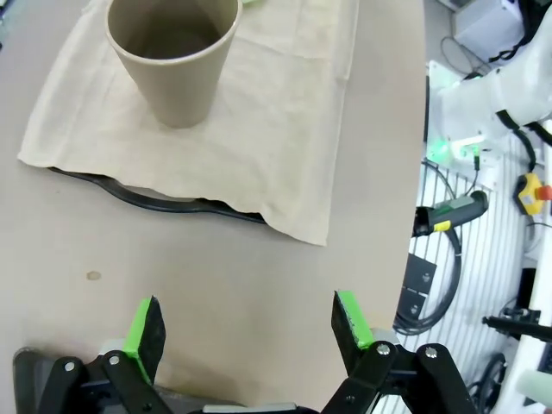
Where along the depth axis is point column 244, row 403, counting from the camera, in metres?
Around 0.316 metres.
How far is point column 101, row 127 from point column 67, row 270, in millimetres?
Around 157 millimetres.
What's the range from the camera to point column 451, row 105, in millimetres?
Around 517 millimetres.
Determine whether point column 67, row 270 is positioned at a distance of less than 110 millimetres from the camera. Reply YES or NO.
NO.
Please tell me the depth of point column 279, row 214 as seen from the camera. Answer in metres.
Around 0.311 metres.
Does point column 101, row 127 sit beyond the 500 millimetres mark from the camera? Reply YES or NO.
NO.
